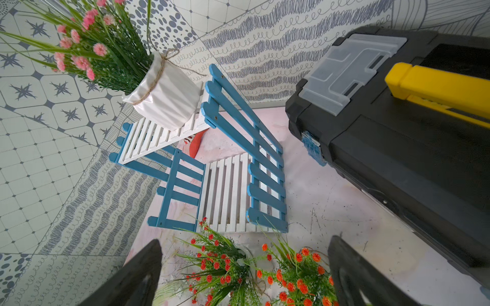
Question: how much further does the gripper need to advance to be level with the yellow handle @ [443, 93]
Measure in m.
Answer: About 0.09 meters

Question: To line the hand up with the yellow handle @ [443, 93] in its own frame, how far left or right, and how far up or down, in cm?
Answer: Right by 17 centimeters; up by 6 centimeters

